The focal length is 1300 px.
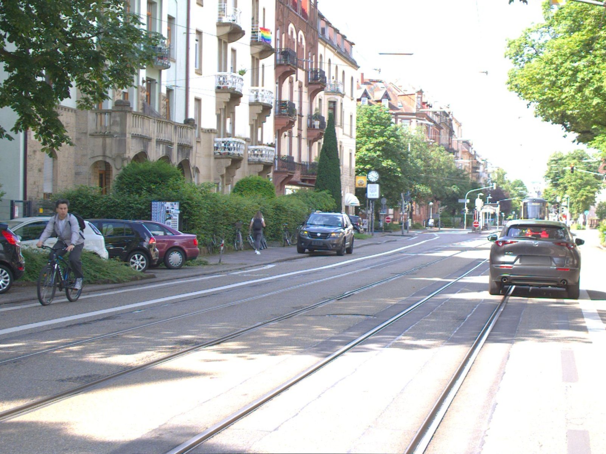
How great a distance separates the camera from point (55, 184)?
47.4m

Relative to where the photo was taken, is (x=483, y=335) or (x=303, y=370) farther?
(x=483, y=335)

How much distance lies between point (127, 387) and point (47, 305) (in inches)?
434

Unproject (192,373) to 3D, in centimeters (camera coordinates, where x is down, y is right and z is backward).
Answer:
(136, -103, -1213)

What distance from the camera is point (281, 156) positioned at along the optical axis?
78.0 metres

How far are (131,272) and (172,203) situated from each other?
14560 mm

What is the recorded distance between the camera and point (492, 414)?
32.8ft

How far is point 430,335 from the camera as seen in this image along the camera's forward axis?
16.8m

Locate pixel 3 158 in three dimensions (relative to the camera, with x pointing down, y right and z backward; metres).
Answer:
(-2.36, -10.38, -44.90)

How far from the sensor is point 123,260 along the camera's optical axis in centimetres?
2947

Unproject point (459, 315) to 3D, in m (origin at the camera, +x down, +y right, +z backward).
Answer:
(1.38, 2.46, -20.49)

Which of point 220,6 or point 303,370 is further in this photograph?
point 220,6

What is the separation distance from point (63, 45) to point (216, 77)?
38891 millimetres

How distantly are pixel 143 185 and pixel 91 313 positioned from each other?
2571 centimetres

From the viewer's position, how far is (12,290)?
24.5m

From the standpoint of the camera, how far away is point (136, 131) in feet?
163

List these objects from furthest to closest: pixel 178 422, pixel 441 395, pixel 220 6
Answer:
pixel 220 6 > pixel 441 395 > pixel 178 422

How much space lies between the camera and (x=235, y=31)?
226ft

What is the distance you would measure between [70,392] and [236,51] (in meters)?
61.6

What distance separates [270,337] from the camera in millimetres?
15992

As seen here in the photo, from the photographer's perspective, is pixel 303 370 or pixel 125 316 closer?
pixel 303 370

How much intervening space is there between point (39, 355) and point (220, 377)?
8.09 ft

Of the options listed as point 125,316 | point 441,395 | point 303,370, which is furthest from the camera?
point 125,316
